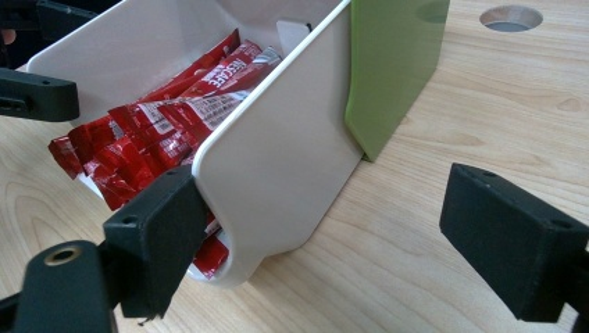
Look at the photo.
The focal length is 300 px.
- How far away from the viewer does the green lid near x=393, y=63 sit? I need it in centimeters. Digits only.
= 16.8
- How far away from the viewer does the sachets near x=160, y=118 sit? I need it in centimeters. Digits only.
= 14.8
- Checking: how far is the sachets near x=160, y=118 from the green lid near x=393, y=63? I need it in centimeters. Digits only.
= 12.8
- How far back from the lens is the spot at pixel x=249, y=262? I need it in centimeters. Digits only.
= 12.2
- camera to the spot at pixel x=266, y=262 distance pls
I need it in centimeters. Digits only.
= 17.8
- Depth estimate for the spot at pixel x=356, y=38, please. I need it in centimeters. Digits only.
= 12.1
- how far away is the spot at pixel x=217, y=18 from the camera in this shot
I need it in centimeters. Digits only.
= 21.4
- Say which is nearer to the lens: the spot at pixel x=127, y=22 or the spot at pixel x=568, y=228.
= spot at pixel x=568, y=228
